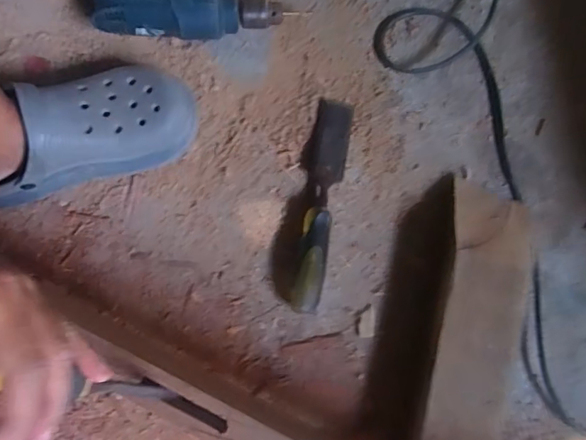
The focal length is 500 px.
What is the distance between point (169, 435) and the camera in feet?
1.673

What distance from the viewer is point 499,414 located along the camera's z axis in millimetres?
477

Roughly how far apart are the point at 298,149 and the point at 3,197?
1.042 ft

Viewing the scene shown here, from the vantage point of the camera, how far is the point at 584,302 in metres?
0.537

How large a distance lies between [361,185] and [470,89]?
0.176m

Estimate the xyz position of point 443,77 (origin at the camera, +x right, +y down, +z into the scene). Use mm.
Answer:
(175, -166, 588)

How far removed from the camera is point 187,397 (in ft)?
1.236

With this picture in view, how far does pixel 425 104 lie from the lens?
583mm

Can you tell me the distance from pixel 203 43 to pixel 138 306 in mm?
310

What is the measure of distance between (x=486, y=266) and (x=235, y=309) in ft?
0.850

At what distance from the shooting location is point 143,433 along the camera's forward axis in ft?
1.675

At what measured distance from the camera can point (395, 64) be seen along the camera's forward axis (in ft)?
1.946

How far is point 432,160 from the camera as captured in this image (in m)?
0.571

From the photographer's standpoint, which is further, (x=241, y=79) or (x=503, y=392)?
(x=241, y=79)

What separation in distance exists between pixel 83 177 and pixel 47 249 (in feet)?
0.284

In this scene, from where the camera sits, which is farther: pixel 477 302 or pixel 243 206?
pixel 243 206

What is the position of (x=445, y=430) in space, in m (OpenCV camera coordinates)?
(0.142, 0.196, 0.469)

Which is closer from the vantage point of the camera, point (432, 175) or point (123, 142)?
point (123, 142)

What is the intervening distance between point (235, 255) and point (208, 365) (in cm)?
11.8

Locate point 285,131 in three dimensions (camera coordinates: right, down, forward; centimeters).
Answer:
(-0.8, -10.0, 57.1)

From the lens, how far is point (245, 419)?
37.6cm
